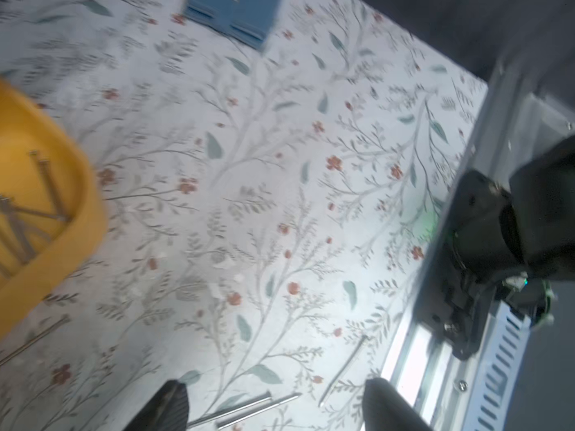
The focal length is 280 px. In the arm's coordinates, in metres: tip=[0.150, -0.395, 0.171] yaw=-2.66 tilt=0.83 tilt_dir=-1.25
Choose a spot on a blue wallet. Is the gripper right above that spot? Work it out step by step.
Blue wallet: at (241, 13)
Spot straight below the gripper: (240, 363)
Error right in the picture: about -0.015 m
Error up in the picture: about 0.361 m
Picture right, in the arm's axes = (cos(yaw), sin(yaw)) = (cos(-2.66), sin(-2.66)) = (-0.886, -0.463)
Picture up, in the arm's axes = (-sin(yaw), cos(yaw)) = (0.463, -0.886)
Move = error right * picture right + error up * picture up = -0.015 * (-0.886, -0.463) + 0.361 * (0.463, -0.886) = (0.180, -0.313) m
Target = tip + move = (0.150, -0.395) + (0.180, -0.313) = (0.330, -0.708) m
Distance to move = sqrt(0.180^2 + (-0.313)^2) = 0.361 m
Lined up (within 0.02 m)? 0.361 >= 0.02, so no
